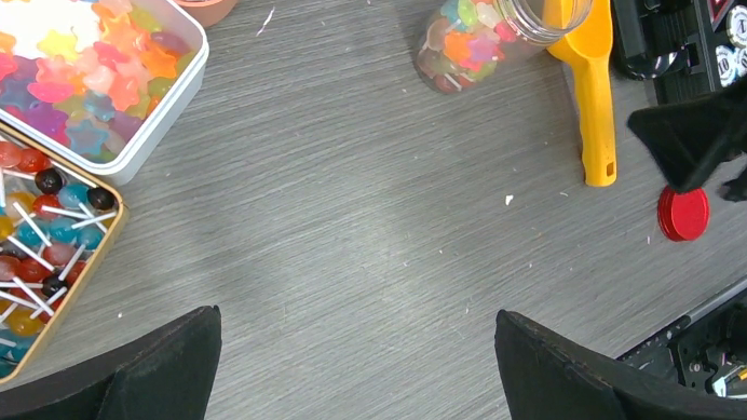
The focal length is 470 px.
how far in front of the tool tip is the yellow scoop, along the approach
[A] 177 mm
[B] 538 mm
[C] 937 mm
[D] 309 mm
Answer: D
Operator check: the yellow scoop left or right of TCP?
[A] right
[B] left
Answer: A
